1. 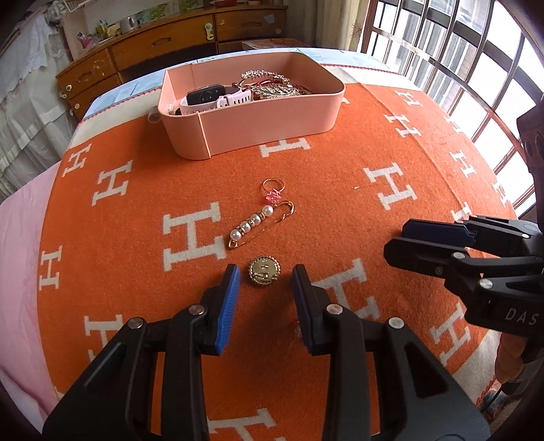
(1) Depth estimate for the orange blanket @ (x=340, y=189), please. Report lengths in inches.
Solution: 6.3 inches.
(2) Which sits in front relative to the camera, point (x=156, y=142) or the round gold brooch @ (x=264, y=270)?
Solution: The round gold brooch @ (x=264, y=270).
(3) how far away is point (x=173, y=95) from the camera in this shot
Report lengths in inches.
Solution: 8.3 inches.
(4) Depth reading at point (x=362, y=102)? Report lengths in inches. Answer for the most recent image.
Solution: 9.1 inches.
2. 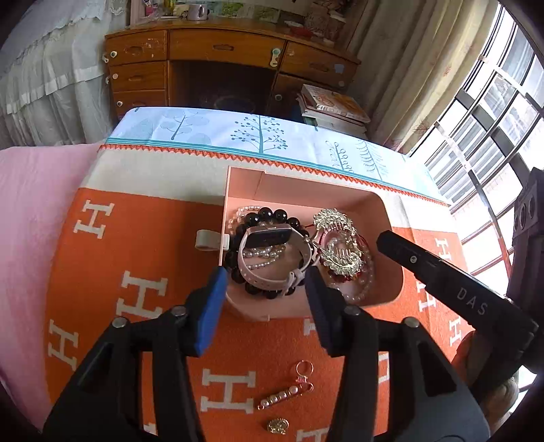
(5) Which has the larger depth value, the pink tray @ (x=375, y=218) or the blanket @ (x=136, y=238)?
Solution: The pink tray.
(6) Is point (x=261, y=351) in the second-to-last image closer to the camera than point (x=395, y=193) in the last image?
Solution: Yes.
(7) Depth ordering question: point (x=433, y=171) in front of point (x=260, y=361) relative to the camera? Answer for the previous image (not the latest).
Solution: No.
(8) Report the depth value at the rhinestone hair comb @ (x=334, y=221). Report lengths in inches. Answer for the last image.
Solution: 8.1 inches.
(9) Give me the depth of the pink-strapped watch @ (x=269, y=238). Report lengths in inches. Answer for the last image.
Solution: 7.3 inches.
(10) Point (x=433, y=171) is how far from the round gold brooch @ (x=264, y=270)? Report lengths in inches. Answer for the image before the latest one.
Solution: 8.3 inches.
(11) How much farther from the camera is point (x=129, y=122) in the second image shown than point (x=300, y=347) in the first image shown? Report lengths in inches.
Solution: 6.1 inches.
